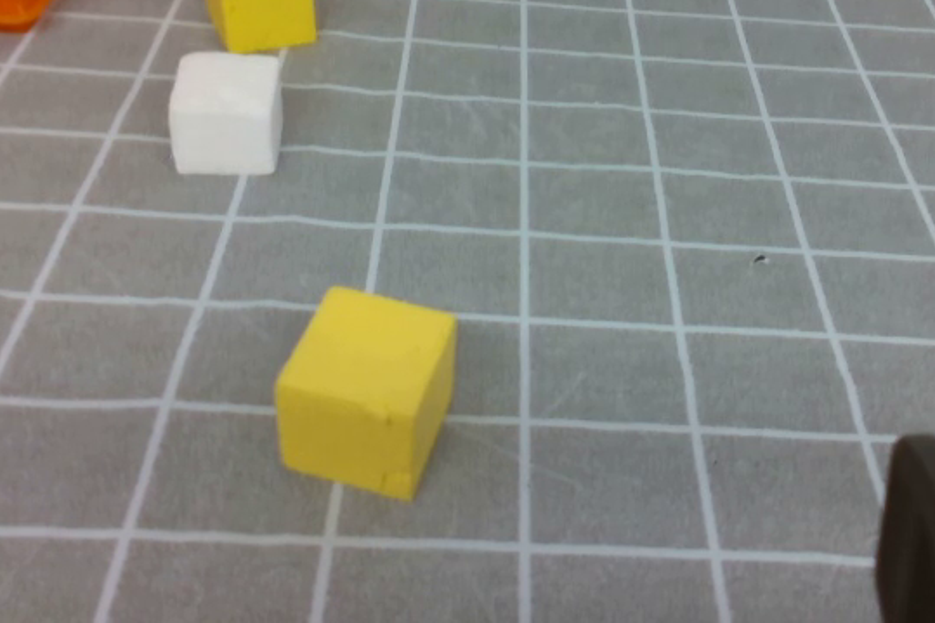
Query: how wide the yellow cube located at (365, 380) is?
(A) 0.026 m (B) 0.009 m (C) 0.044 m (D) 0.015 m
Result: (C) 0.044 m
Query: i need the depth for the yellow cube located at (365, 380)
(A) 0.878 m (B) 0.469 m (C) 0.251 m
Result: (C) 0.251 m
